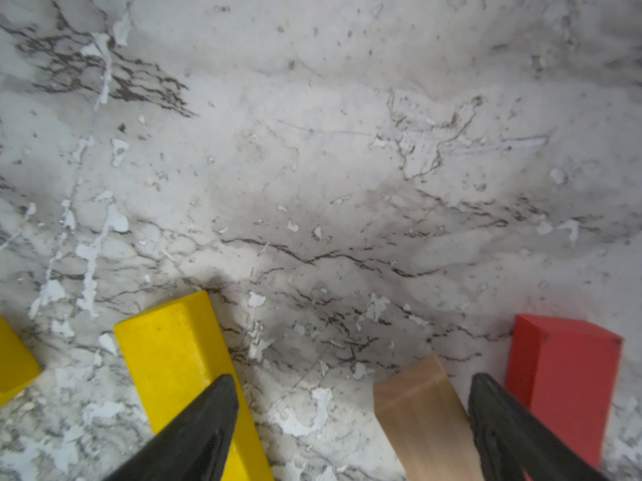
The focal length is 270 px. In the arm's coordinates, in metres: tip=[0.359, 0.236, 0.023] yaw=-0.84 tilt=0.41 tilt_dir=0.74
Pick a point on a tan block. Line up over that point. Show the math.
Tan block: pixel (421, 408)
Going straight down, the gripper lands at: (347, 368)
Error right in the picture ≈ 0.027 m
Error up in the picture ≈ -0.006 m
Picture right, in the arm's axes = (cos(yaw), sin(yaw)) = (cos(-0.84), sin(-0.84)) = (0.667, -0.745)
Picture up, in the arm's axes = (-sin(yaw), cos(yaw)) = (0.745, 0.667)
Move = error right × picture right + error up × picture up = 0.027 × (0.667, -0.745) + (-0.006) × (0.745, 0.667) = (0.014, -0.024) m
Target = tip + move = (0.359, 0.236) + (0.014, -0.024) = (0.373, 0.212) m
Distance to move = √(0.014² + (-0.024)²) = 0.028 m
Lined up before the move (within 0.02 m)? 0.028 ≥ 0.02, so no
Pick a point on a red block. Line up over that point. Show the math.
Red block: pixel (563, 375)
Going straight down, the gripper lands at: (347, 368)
Error right in the picture ≈ 0.075 m
Error up in the picture ≈ 0.006 m, ignoring height (the point only appears below the landing spot because of the viewpoint)
Picture right, in the arm's axes = (cos(yaw), sin(yaw)) = (cos(-0.84), sin(-0.84)) = (0.667, -0.745)
Picture up, in the arm's axes = (-sin(yaw), cos(yaw)) = (0.745, 0.667)
Move = error right × picture right + error up × picture up = 0.075 × (0.667, -0.745) + 0.006 × (0.745, 0.667) = (0.054, -0.052) m
Target = tip + move = (0.359, 0.236) + (0.054, -0.052) = (0.413, 0.184) m
Distance to move = √(0.054² + (-0.052)²) = 0.075 m
Lined up before the move (within 0.02 m)? 0.075 ≥ 0.02, so no
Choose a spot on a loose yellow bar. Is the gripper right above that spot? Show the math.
Loose yellow bar: pixel (183, 366)
Going straight down, the gripper lands at: (347, 368)
Error right in the picture ≈ -0.058 m
Error up in the picture ≈ 0.009 m
Picture right, in the arm's axes = (cos(yaw), sin(yaw)) = (cos(-0.84), sin(-0.84)) = (0.667, -0.745)
Picture up, in the arm's axes = (-sin(yaw), cos(yaw)) = (0.745, 0.667)
Move = error right × picture right + error up × picture up = -0.058 × (0.667, -0.745) + 0.009 × (0.745, 0.667) = (-0.032, 0.049) m
Target = tip + move = (0.359, 0.236) + (-0.032, 0.049) = (0.327, 0.285) m
Distance to move = √((-0.032)² + 0.049²) = 0.059 m
Lined up (within 0.02 m)? 0.059 ≥ 0.02, so no
